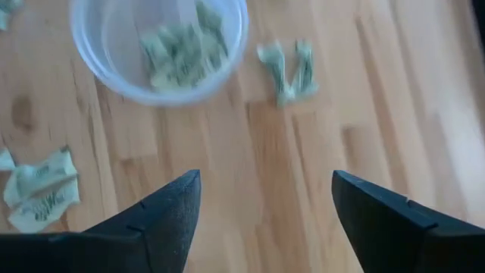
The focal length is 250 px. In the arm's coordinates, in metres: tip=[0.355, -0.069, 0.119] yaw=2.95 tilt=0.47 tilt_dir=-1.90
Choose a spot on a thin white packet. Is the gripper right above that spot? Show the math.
Thin white packet: pixel (41, 211)
Going straight down, the gripper lands at: (250, 170)
Gap right in the image ≈ -0.182 m
Gap up in the image ≈ -0.034 m
Image right, in the arm's axes = (cos(yaw), sin(yaw)) = (cos(2.95), sin(2.95)) = (-0.982, 0.190)
Image up, in the arm's axes = (-sin(yaw), cos(yaw)) = (-0.190, -0.982)
Move = gap right × image right + gap up × image up = -0.182 × (-0.982, 0.190) + (-0.034) × (-0.190, -0.982) = (0.185, -0.001) m
New position = tip + move = (0.355, -0.069) + (0.185, -0.001) = (0.540, -0.070) m
Distance to move = √(0.185² + (-0.001)²) = 0.185 m
Lined up (within 0.02 m)? 0.185 ≥ 0.02, so no
